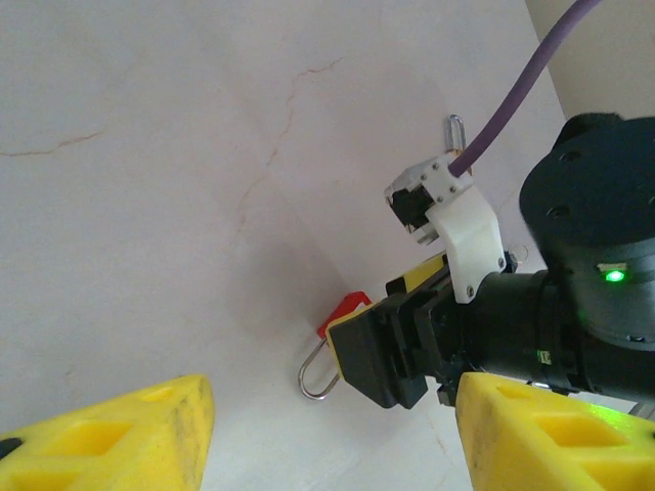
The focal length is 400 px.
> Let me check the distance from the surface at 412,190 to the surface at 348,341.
Around 9.3 centimeters.
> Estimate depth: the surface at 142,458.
It's 6.2 centimeters away.
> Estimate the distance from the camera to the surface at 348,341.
That's 23.3 centimeters.
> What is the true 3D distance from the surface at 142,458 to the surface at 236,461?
I'd say 22.8 centimeters.
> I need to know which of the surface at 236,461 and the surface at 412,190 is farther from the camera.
The surface at 236,461, it's more distant.
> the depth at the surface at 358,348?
Roughly 22.8 centimeters.
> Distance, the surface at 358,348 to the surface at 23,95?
Straight line: 25.0 centimeters.
